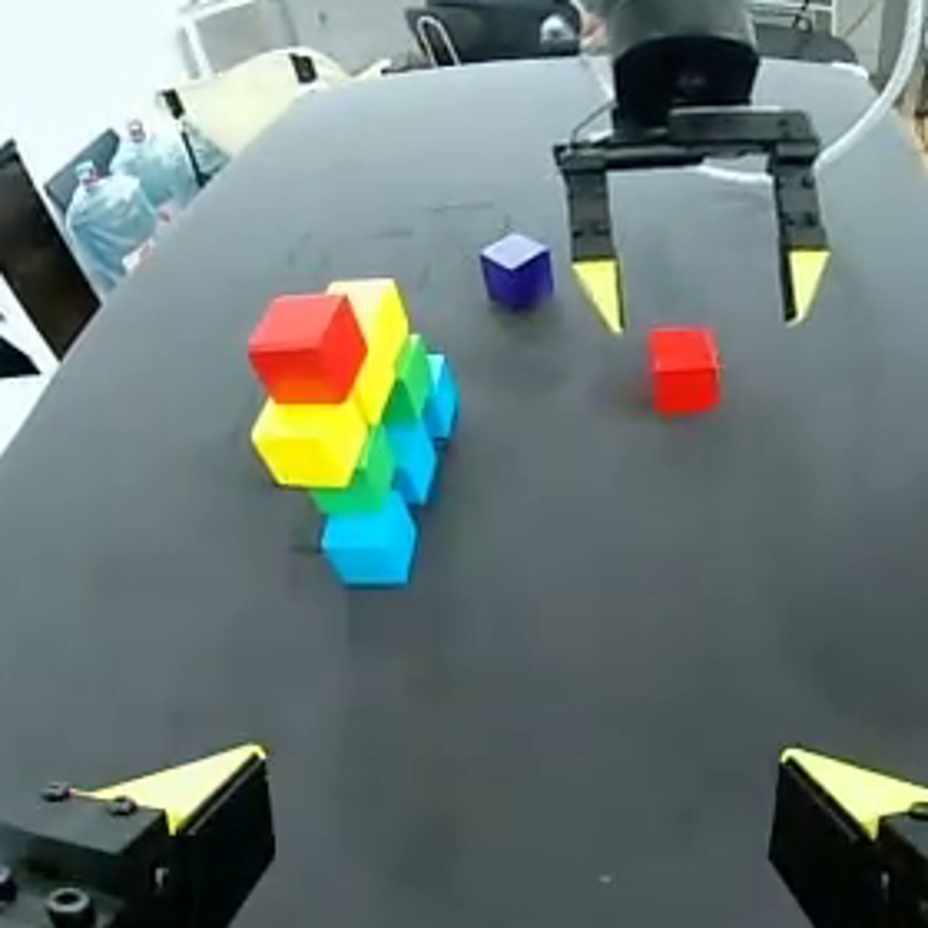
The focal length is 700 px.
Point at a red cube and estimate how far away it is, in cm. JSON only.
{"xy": [306, 343], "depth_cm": 22.7}
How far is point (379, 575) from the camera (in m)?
0.297
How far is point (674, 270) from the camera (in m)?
0.414
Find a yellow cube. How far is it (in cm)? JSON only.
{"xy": [313, 442], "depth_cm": 24.2}
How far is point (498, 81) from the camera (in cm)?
67.4
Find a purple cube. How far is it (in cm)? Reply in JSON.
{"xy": [522, 266], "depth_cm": 38.8}
